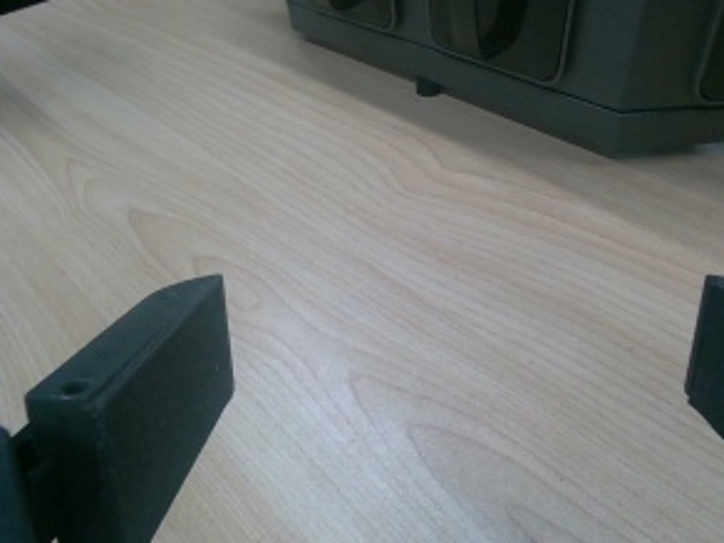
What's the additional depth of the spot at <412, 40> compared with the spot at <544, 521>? About 16cm.
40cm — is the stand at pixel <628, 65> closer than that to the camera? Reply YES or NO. YES.
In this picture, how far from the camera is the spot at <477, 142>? About 29cm.
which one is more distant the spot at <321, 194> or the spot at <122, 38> The spot at <122, 38>.
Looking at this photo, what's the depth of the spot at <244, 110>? About 34cm.
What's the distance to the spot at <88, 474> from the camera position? About 6cm.
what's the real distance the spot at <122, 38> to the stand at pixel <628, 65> About 39cm.
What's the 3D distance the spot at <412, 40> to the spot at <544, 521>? About 26cm.
